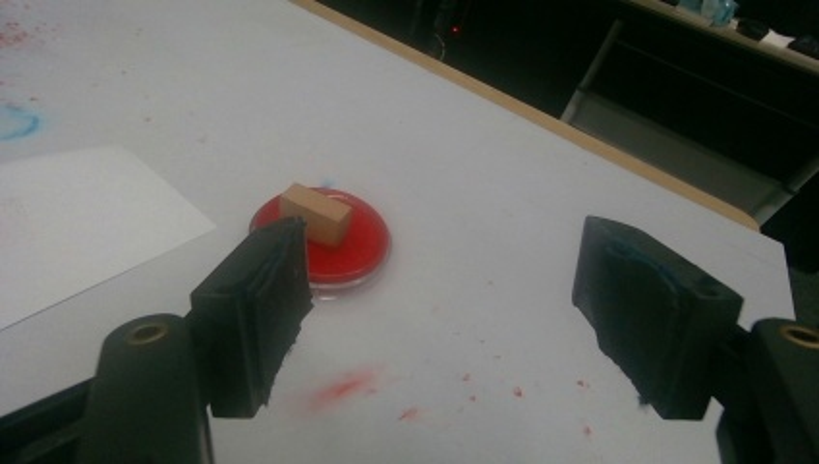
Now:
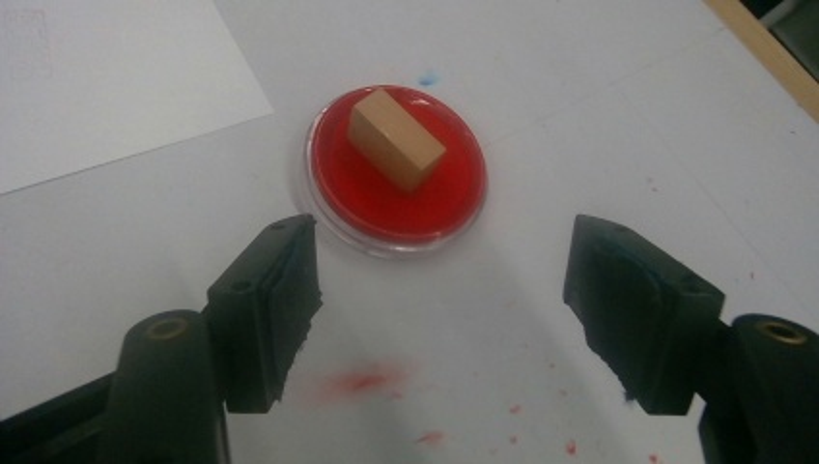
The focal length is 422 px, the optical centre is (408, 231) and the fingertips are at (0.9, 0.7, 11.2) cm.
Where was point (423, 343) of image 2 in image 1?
[381, 349]
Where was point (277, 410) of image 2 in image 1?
[264, 417]
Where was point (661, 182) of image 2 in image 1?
[513, 210]
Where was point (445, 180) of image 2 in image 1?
[358, 237]
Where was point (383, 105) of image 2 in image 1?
[300, 189]
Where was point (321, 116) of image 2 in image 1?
[255, 215]
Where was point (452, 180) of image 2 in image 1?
[364, 235]
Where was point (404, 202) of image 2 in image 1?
[333, 254]
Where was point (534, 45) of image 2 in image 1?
[393, 148]
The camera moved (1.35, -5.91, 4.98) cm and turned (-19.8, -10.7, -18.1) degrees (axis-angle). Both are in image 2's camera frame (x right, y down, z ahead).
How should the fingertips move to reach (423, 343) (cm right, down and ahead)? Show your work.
In image 1: (381, 349)
Lens distortion: small
Without the rotation = (381, 349) rotated by (19.8, 10.7, 18.1) degrees = (448, 201)
Parallax in y = 201 - 343 = -142 px
Pixels from centre = 201 - 231 = -30 px
Depth = (focal length * move down - pixels from centre * move ahead) / parallax = (422 * (-5.91) - (-30) * 4.98) / (-142) = (-2494.02 - (-149.4)) / (-142) = -2344.62 / (-142) = 16.5 cm
Right of the camera = (x - centre x) * depth / focal length = (423 - 408) * 16.5 / 422 = 0.6 cm
Down from the camera = (y - centre y) * depth / focal length = (343 - 231) * 16.5 / 422 = 4.4 cm
Offset = (right, down, depth) - fingertips = (0.6, 4.4, 16.5) - (0.9, 0.7, 11.2) = (-0.3, 3.7, 5.3) cm
Would the fingertips close on that exact spot? no
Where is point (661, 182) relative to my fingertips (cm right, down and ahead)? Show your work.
In image 1: (513, 210)
Lens distortion: small
Without the rotation = (513, 210) rotated by (19.8, 10.7, 18.1) degrees = (639, 104)
Parallax in y = 104 - 182 = -78 px
Pixels from centre = 104 - 231 = -127 px
Depth = (focal length * move down - pixels from centre * move ahead) / parallax = (422 * (-5.91) - (-127) * 4.98) / (-78) = (-2494.02 - (-632.46)) / (-78) = -1861.56 / (-78) = 23.9 cm
Right of the camera = (x - centre x) * depth / focal length = (661 - 408) * 23.9 / 422 = 14.3 cm
Down from the camera = (y - centre y) * depth / focal length = (182 - 231) * 23.9 / 422 = -2.8 cm
Offset = (right, down, depth) - fingertips = (14.3, -2.8, 23.9) - (0.9, 0.7, 11.2) = (13.4, -3.5, 12.7) cm
Would the fingertips close on that exact spot? no
